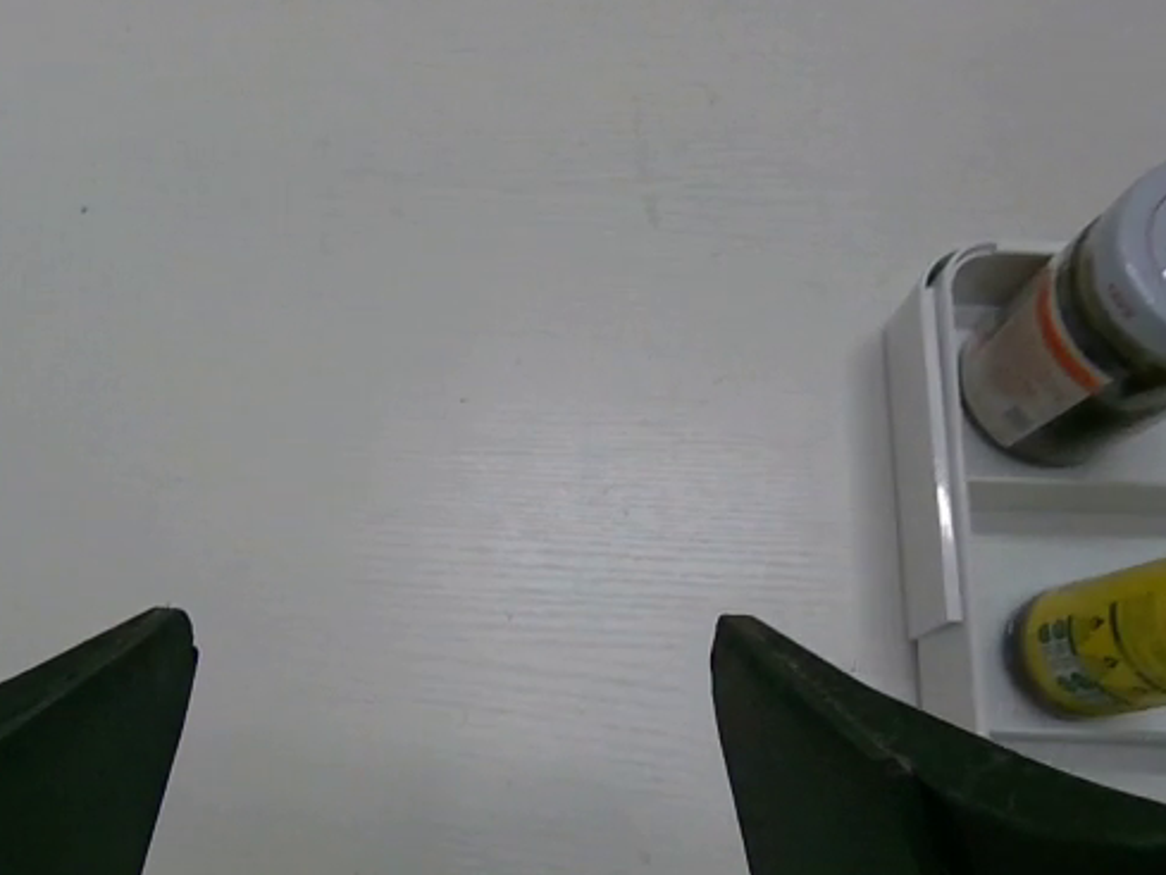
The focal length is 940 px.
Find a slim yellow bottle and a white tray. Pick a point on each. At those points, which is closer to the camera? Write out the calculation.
Slim yellow bottle: at (1162, 633), depth ≈ 24.3 cm
White tray: at (1000, 530), depth ≈ 32.8 cm
Depths: 24.3 < 32.8
Answer: slim yellow bottle
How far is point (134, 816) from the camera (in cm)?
12.7
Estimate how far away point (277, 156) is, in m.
0.395
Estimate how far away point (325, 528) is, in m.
0.349
